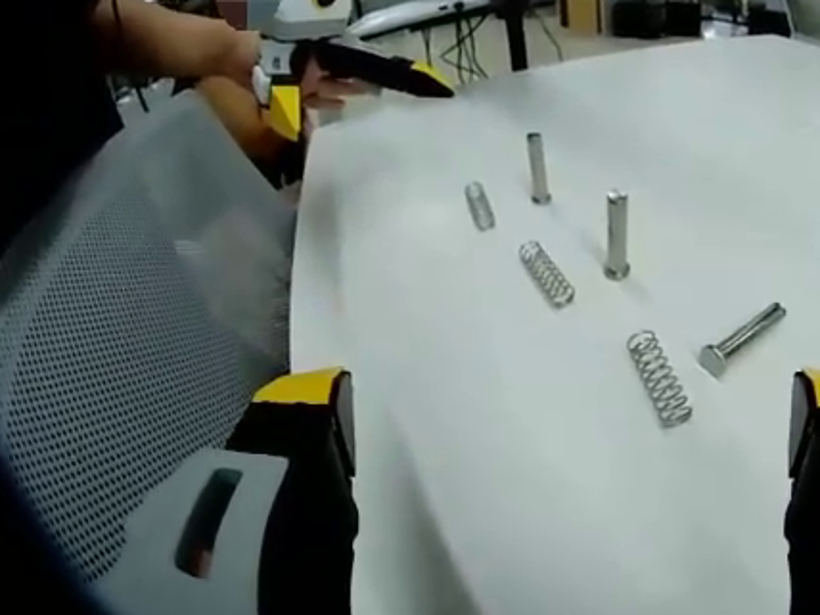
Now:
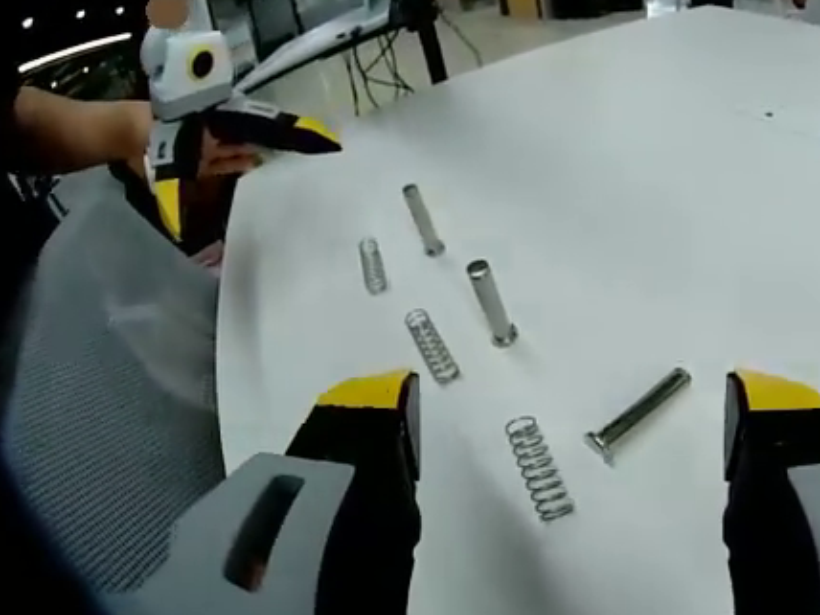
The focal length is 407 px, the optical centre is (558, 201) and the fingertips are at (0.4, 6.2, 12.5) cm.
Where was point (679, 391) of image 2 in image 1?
[777, 321]
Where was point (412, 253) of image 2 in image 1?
[519, 200]
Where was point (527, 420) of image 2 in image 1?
[648, 334]
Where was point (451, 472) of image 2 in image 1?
[569, 382]
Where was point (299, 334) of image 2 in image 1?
[396, 261]
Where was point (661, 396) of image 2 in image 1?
[765, 322]
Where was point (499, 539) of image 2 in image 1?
[619, 443]
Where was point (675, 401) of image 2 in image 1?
[774, 329]
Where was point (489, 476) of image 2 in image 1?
[608, 386]
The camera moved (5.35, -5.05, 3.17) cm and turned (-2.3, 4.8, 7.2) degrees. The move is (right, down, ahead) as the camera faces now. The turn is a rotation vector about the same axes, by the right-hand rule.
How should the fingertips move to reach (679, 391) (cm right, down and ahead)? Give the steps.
Same point in image 1: (777, 321)
Lens distortion: large, but it has little effect on this depth
Without the rotation = (777, 321) rotated by (2.3, -4.8, -7.2) degrees = (745, 274)
Parallax in y = 274 - 391 = -117 px
Pixels from centre = 274 - 201 = 73 px
Depth = (focal length * move down - pixels from centre * move ahead) / parallax = (407 * (-5.05) - 73 * 3.17) / (-117) = (-2055.35 - 231.41) / (-117) = -2286.76 / (-117) = 19.5 cm
Right of the camera ~ 6.5 cm
Down from the camera ~ 10.2 cm
From the fingertips = (right, down, depth) - fingertips = (6.5, 10.2, 19.5) - (0.4, 6.2, 12.5) = (6.1, 4.0, 7.0) cm
If I closed now, would that point be between the fingertips? no
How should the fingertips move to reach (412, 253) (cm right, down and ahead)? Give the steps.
Same point in image 1: (519, 200)
Lens distortion: too large to triangulate
Depth ~ 31.1 cm
Right of the camera ~ -11.7 cm
Down from the camera ~ 4.2 cm
From the fingertips = (right, down, depth) - fingertips = (-11.7, 4.2, 31.1) - (0.4, 6.2, 12.5) = (-12.1, -2.0, 18.6) cm
If I closed now, would that point be between the fingertips? no
